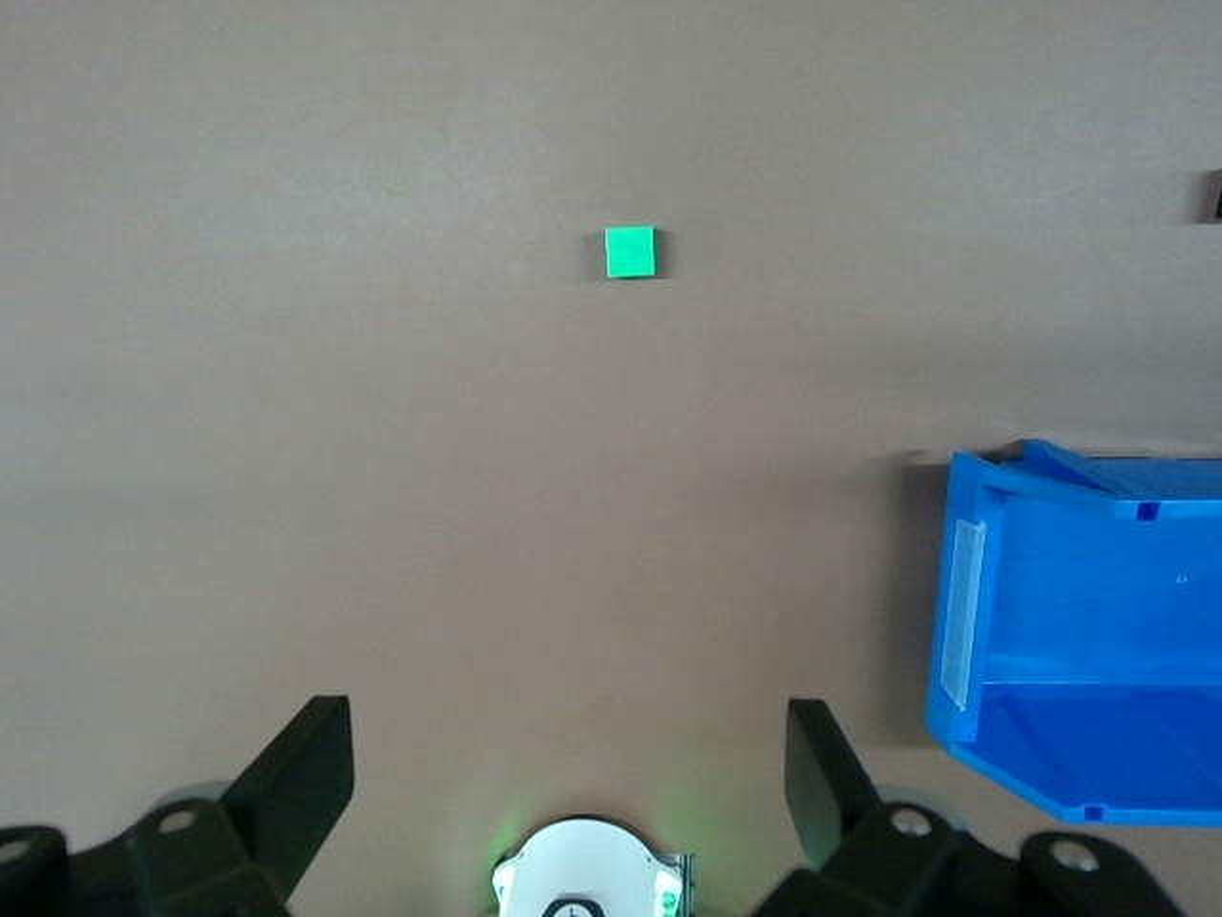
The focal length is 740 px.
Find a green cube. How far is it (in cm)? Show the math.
Position in the image: (627, 251)
Edge pixels: (630, 226), (630, 277)
Size in pixels = 277 − 226 = 51 px
Real size ≈ 3.7 cm
Distance = focal length × real size ÷ size in pixels = 740 × 3.7 ÷ 51 = 53.7 cm
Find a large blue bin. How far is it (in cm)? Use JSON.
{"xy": [1068, 480], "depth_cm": 51.7}
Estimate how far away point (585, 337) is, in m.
0.598
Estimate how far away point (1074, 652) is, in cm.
63.5
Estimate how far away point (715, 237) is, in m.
0.570
